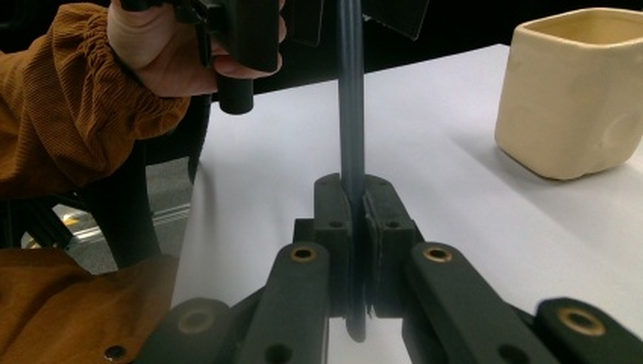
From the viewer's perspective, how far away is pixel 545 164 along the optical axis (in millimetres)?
263

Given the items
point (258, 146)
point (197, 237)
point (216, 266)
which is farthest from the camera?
point (258, 146)

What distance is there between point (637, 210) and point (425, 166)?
6.06 inches

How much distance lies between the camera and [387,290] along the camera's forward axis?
80mm

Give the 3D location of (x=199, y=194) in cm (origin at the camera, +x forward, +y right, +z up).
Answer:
(33.0, -12.2, -1.4)

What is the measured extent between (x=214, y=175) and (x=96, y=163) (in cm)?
10.9

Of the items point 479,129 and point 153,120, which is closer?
point 153,120

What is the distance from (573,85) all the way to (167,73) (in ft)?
0.956

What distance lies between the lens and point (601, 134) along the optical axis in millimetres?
236

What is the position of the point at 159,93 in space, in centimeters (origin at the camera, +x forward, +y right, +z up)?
(26.9, -13.2, 7.2)

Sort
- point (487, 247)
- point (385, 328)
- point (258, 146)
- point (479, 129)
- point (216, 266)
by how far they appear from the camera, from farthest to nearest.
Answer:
1. point (258, 146)
2. point (479, 129)
3. point (216, 266)
4. point (487, 247)
5. point (385, 328)

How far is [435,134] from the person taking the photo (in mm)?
355

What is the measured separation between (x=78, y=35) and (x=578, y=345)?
0.340 meters

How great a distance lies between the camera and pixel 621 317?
0.178m

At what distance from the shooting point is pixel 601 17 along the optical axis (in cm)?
26.0

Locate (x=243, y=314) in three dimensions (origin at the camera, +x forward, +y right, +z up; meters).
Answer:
(0.062, -0.015, -0.025)

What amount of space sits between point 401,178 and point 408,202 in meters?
0.034

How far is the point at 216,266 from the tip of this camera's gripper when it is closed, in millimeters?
174

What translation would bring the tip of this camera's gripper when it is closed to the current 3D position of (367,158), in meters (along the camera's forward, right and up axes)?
(0.225, 0.039, 0.030)

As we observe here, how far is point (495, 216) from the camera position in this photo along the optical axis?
0.819 feet

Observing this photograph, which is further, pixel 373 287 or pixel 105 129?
pixel 105 129

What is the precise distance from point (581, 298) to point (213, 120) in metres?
0.449

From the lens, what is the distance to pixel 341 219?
0.083 meters

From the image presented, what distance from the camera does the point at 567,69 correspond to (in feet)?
0.718

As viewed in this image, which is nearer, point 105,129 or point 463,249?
point 463,249

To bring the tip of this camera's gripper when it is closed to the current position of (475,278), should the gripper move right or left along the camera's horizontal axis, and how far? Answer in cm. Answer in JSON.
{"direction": "right", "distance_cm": 2.1}

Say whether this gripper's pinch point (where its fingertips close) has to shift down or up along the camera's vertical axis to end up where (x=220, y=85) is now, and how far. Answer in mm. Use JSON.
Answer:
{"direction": "up", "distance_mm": 84}
